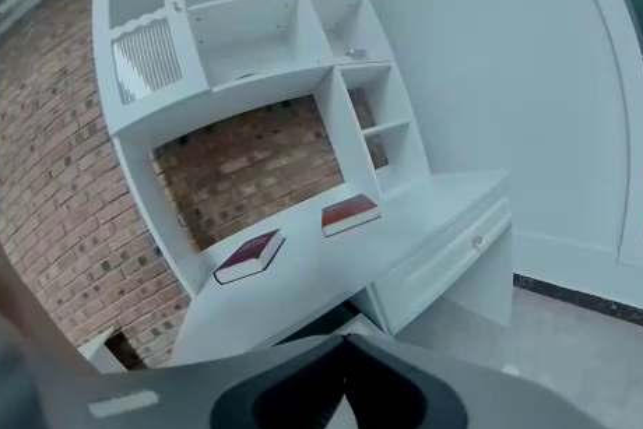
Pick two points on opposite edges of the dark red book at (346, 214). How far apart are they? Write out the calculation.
True span ≈ 16.6 cm
Endpoints: (321, 224), (375, 204)
Span in pixels = √((375 − 321)² + (224 − 204)²) = 58 px
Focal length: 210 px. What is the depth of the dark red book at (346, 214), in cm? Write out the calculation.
Depth = focal length × true span / span in pixels = 210 × 16.6 / 58 = 60.1 cm
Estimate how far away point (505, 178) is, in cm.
55.3
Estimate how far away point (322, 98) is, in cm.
76.3
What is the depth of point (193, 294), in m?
0.513
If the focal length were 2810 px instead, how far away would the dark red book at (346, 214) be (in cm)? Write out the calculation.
Depth = focal length × true span / span in pixels = 2810 × 16.6 / 58 = 804.2 cm
